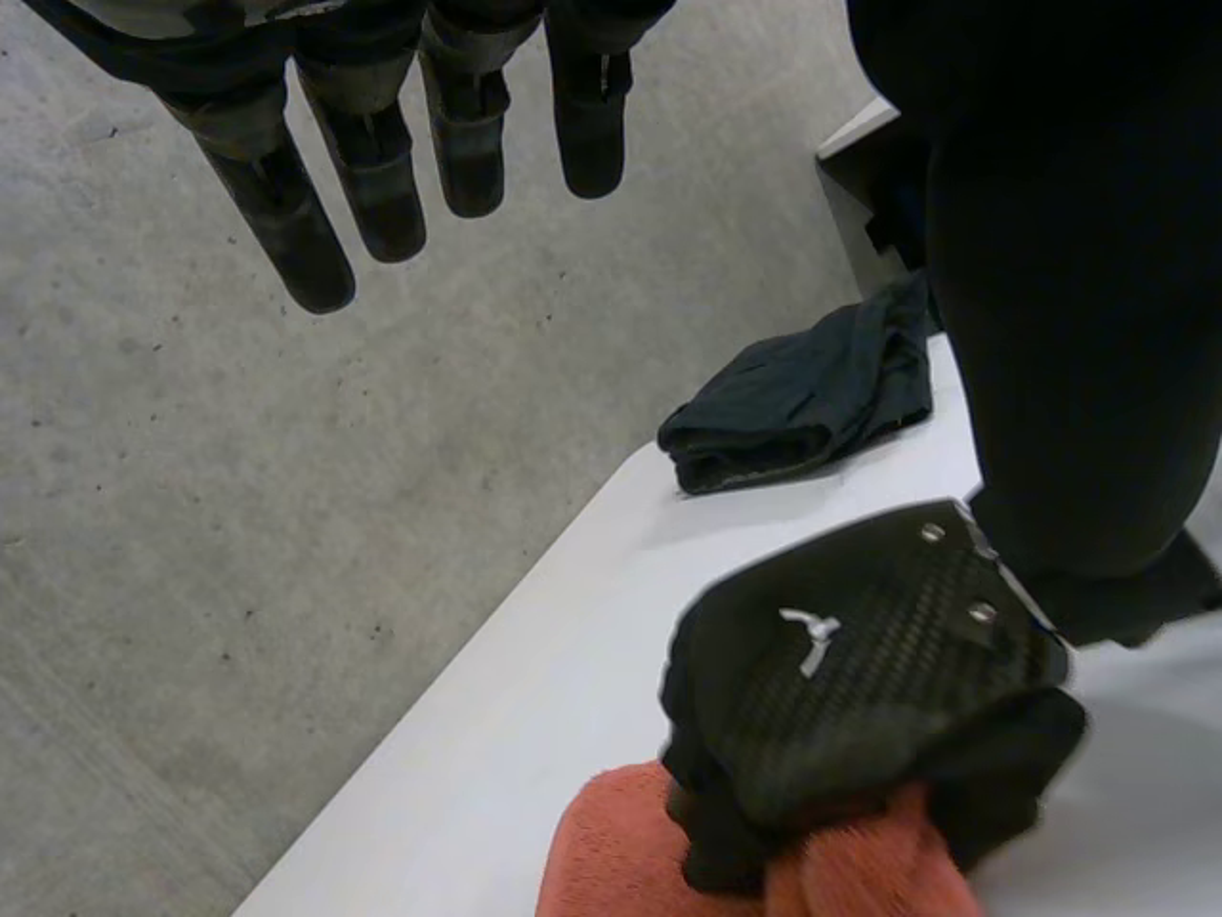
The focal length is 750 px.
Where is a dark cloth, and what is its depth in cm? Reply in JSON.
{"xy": [812, 396], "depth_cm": 63.2}
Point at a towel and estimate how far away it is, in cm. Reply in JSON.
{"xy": [884, 864], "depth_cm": 19.8}
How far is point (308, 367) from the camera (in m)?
0.721
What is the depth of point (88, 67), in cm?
64.4
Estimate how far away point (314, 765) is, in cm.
64.1
